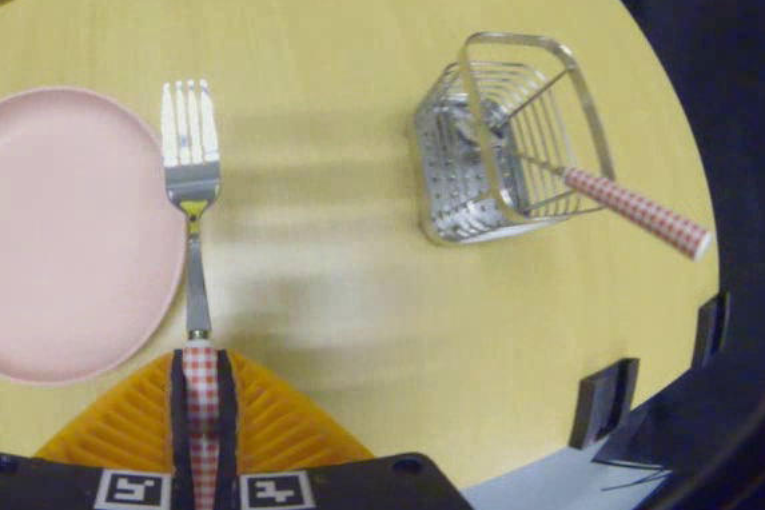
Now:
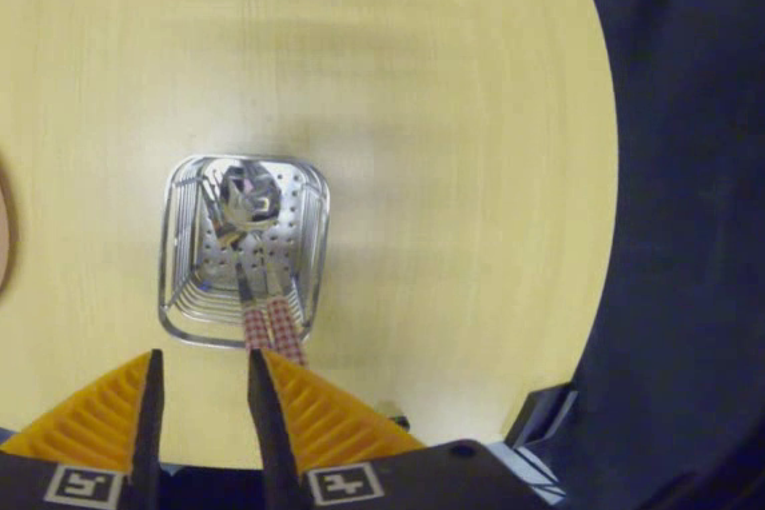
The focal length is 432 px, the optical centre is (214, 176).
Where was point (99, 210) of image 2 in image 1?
[302, 187]
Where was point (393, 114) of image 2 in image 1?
[530, 73]
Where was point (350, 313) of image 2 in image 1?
[564, 256]
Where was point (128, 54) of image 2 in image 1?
[300, 34]
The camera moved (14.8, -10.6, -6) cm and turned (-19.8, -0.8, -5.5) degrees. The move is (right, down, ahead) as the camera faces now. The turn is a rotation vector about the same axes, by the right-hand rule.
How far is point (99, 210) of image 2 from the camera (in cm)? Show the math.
Match in image 1: (302, 187)
Lens distortion: small
Corrected for the turn = (302, 187) rotated by (19.8, 0.8, 5.5) degrees = (319, 42)
Shift in x = 319 - 99 = 220 px
Pixels from centre = 319 - 214 = 105 px
Depth = (focal length · move right - pixels from centre · move ahead) / shift = (432 · 14.8 - 105 · (-6)) / 220 = (6393.6 - (-630)) / 220 = 7023.6 / 220 = 31.9 cm
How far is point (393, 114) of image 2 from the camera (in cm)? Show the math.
Match in image 1: (530, 73)
Lens distortion: too large to triangulate
Depth by eye ≈ 28.3 cm
